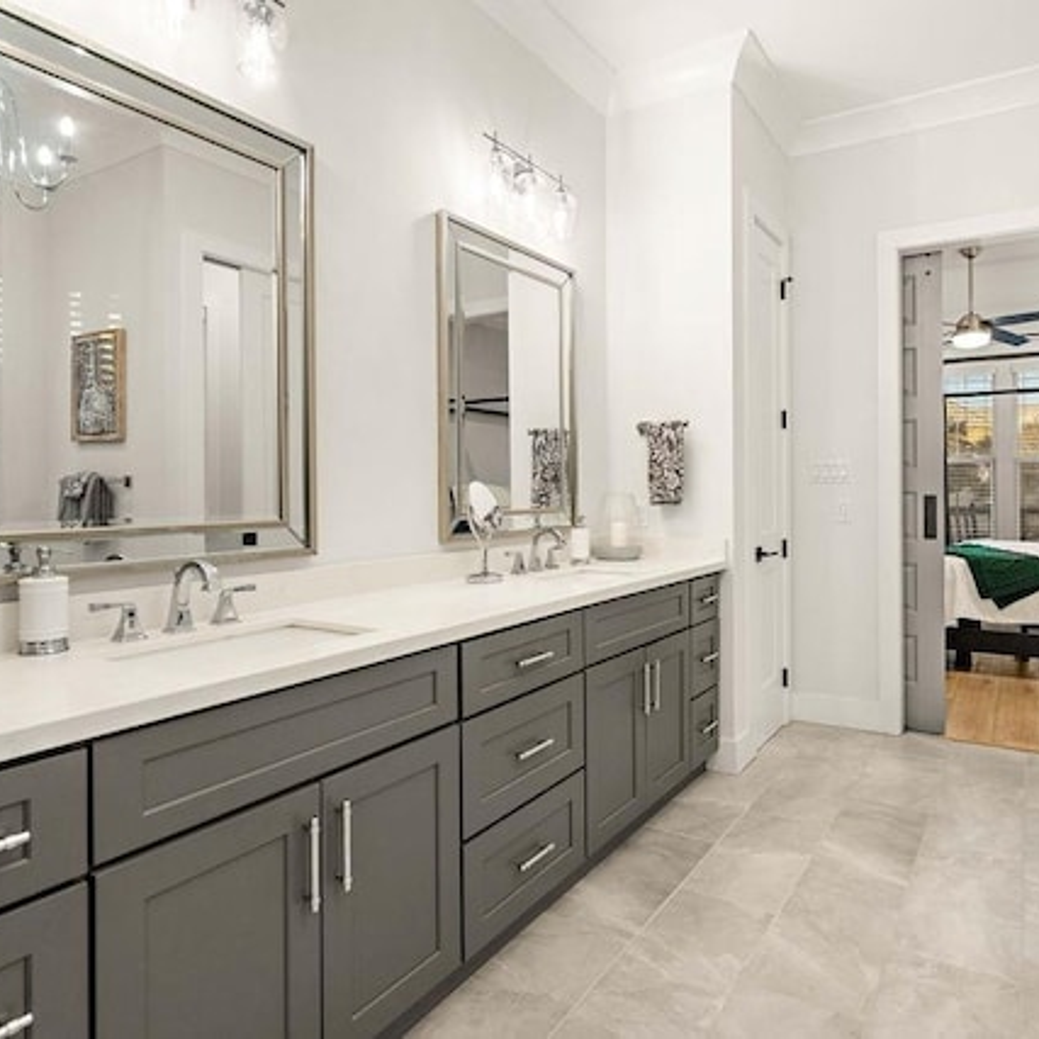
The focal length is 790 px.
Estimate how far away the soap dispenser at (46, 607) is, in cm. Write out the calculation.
Edges: (43, 545), (43, 656)
True size ≈ 20.6 cm
Apparent size = 656 - 545 = 111 px
Depth = focal length · true size / apparent size = 790 · 20.6 / 111 = 146.6 cm
